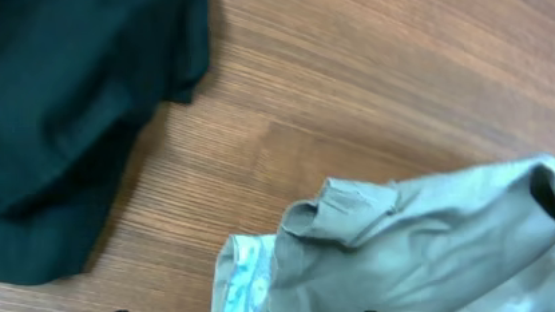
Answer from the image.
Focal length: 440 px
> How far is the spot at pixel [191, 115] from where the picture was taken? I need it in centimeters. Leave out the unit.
29.7
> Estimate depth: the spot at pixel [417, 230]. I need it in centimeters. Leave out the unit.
28.6
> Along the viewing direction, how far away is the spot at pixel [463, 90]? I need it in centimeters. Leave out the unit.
37.7
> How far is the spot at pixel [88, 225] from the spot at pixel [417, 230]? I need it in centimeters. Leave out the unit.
20.4
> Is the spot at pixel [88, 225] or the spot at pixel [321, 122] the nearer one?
spot at pixel [88, 225]
